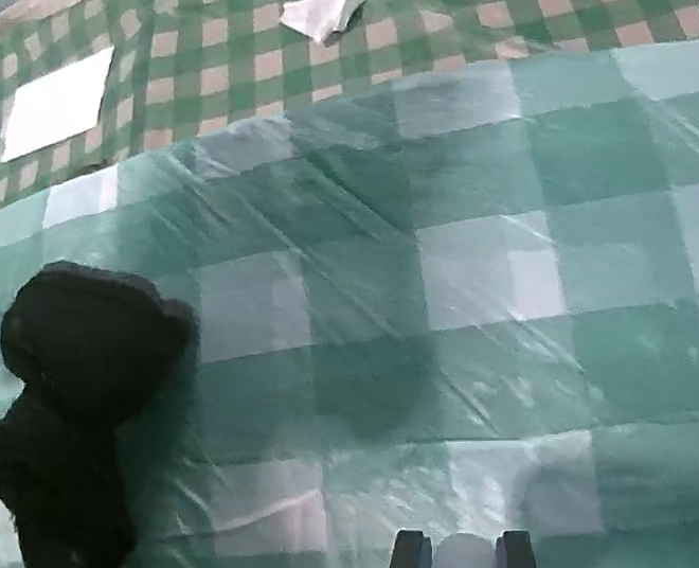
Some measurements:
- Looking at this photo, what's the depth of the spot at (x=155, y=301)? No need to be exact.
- Approximately 18 centimetres
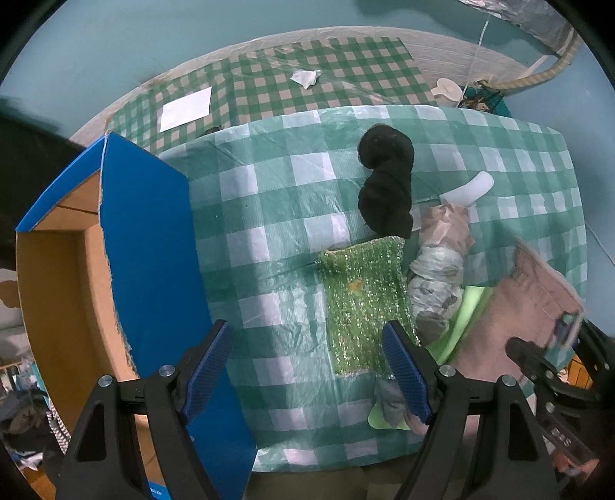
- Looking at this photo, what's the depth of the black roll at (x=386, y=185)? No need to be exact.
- Approximately 16 centimetres
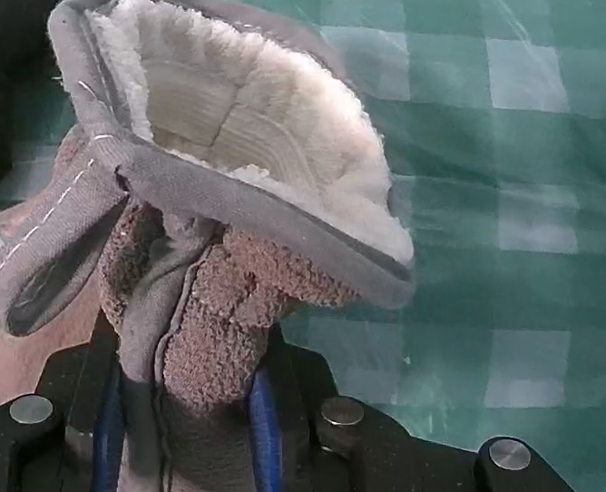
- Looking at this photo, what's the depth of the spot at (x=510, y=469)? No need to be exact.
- Approximately 7 centimetres
